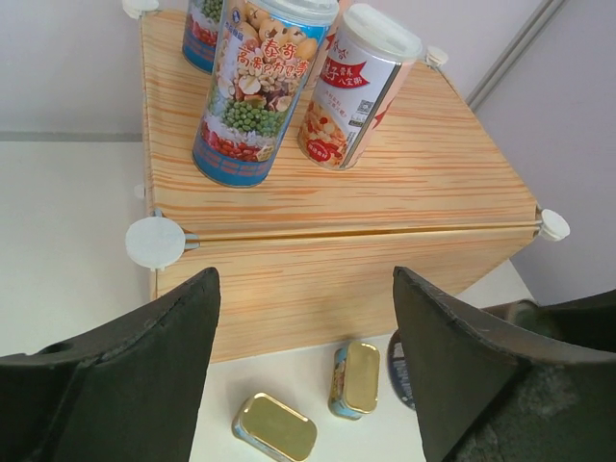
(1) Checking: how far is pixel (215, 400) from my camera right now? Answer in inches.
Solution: ~19.3 inches
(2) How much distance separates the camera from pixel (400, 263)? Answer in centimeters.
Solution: ~38.1 centimeters
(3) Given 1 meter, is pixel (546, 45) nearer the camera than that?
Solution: yes
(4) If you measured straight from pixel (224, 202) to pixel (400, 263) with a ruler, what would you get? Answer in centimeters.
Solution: ~19.3 centimeters
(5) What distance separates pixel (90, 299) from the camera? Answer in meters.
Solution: ~0.511 meters
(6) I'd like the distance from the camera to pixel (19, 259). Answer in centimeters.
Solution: ~51.1 centimeters
